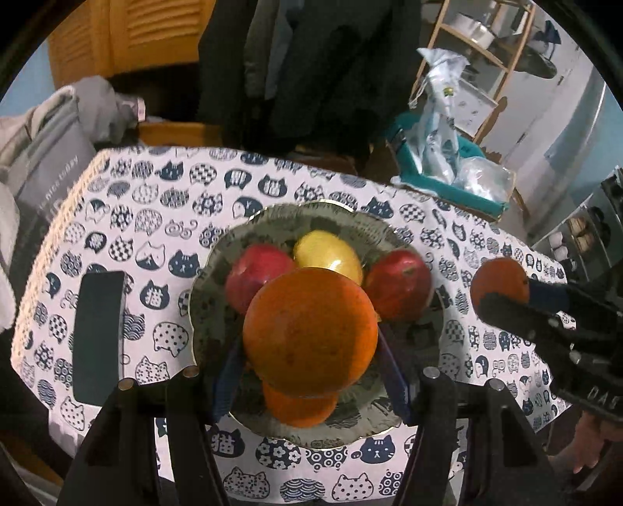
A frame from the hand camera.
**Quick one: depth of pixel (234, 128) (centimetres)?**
61.8 centimetres

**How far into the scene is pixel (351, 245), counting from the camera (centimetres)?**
29.5 centimetres

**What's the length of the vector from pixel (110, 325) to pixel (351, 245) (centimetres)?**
30.2 centimetres

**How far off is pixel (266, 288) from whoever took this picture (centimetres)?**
9.9 centimetres

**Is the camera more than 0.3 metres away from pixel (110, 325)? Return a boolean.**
false

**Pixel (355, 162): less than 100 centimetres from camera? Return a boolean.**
true

